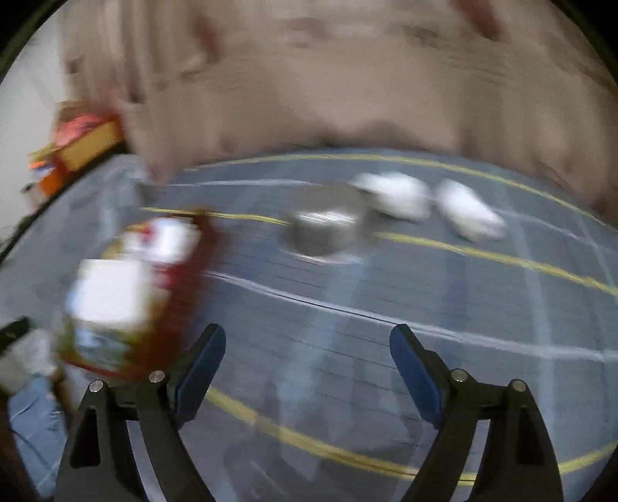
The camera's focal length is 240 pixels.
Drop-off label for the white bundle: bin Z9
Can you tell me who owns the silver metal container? No, I can't tell who owns it from a photo.
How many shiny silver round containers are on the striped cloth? Just one.
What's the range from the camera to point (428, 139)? 365 millimeters.
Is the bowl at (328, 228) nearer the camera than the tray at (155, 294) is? No.
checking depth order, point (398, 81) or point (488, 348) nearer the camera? Point (488, 348).
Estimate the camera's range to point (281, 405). 144 millimeters.
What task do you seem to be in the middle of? I seem to be handling or sorting small items on a striped cloth, though my gripper is open and empty right now.
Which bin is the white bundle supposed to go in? Bin Z9.
